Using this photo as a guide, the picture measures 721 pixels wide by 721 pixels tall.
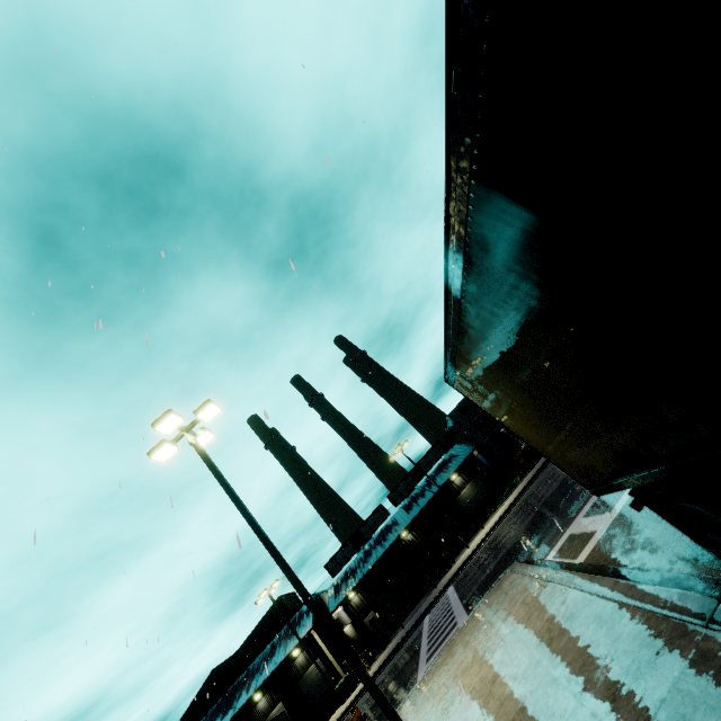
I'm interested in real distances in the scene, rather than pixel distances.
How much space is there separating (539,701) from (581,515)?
267 inches

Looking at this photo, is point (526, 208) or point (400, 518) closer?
point (526, 208)

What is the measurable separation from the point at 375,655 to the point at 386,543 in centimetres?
1042

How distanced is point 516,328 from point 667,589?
11.5 ft

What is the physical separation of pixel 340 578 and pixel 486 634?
39584 mm

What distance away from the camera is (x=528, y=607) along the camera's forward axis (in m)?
7.61

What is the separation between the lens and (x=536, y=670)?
5.39 metres

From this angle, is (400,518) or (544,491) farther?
(400,518)

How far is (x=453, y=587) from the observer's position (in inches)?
908

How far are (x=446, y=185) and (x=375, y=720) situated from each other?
63.5ft

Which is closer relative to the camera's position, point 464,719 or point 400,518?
point 464,719

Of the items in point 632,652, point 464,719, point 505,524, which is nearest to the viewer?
point 632,652

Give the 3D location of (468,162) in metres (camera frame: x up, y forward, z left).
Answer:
(1.42, 2.58, -0.77)

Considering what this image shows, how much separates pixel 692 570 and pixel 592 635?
4.97ft

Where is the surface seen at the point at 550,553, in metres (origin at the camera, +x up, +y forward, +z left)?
(-5.47, 10.21, -5.38)

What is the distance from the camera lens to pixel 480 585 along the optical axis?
15.8 meters

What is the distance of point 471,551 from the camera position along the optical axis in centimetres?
2641

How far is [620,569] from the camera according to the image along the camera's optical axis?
19.4 ft

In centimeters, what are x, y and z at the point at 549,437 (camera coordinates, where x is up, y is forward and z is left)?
(-108, 507, -265)

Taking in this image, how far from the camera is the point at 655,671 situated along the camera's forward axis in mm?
3422

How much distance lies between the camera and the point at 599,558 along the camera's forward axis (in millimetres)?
7129

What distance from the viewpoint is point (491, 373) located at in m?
4.91

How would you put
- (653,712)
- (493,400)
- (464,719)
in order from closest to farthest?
(653,712), (493,400), (464,719)
